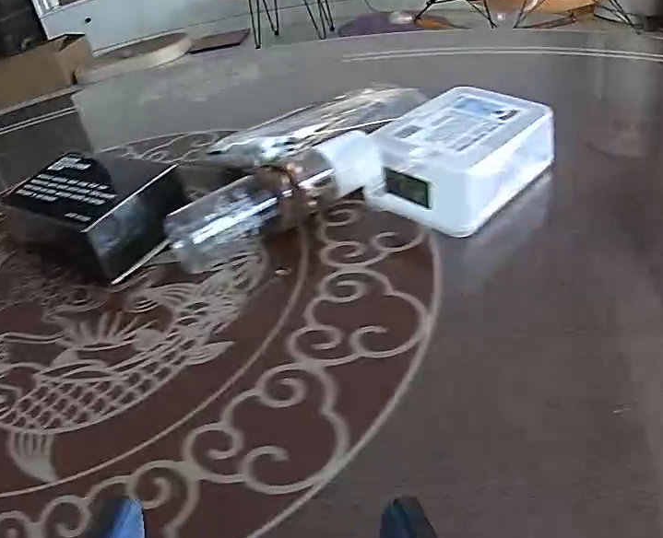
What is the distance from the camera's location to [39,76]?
2530 millimetres

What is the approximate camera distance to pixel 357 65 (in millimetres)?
452

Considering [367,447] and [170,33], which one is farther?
[170,33]

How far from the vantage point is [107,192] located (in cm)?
25.8

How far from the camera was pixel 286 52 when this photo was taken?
515 mm

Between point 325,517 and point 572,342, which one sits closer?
point 325,517

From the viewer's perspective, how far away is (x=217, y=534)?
15.3cm

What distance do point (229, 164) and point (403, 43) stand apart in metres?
0.266

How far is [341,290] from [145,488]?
0.364 feet

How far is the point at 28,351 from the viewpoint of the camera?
0.770 feet

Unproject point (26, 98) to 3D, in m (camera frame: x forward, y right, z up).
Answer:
(2.608, -1.558, 0.972)

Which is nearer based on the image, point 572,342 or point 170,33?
point 572,342

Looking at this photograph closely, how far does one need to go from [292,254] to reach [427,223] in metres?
0.063

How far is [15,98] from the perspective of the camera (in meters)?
2.610

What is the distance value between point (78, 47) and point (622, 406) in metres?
3.070

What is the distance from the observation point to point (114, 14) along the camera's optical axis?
264.5cm

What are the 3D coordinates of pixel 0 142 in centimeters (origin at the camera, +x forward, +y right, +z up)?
(50.7, -33.3, 14.5)

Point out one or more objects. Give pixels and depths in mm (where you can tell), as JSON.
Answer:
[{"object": "white box", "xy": [469, 157], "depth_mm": 240}, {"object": "black box", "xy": [96, 213], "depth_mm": 244}, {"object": "crinkled clear bag", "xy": [331, 111]}, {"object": "clear jar", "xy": [248, 213]}]
